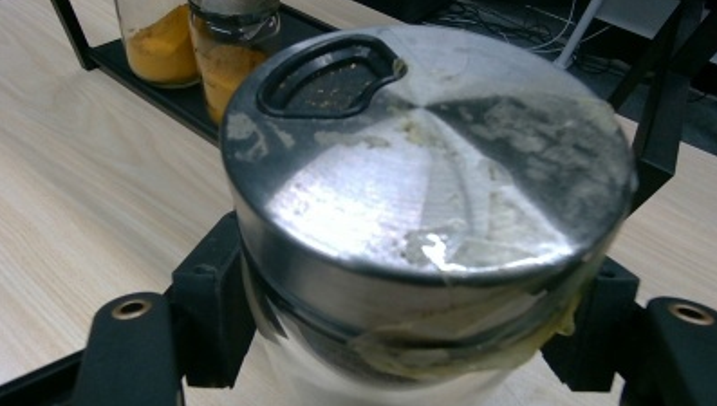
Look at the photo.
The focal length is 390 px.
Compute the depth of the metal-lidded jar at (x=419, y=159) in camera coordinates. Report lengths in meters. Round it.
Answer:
0.06 meters
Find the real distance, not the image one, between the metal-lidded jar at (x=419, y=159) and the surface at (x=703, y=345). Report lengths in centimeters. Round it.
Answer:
5 centimeters
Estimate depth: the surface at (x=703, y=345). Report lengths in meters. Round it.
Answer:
0.06 meters
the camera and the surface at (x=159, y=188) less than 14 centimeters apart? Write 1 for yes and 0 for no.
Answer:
0
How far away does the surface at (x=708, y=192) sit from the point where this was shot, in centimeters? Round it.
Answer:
34 centimeters
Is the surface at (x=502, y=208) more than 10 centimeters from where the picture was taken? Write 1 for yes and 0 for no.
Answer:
0
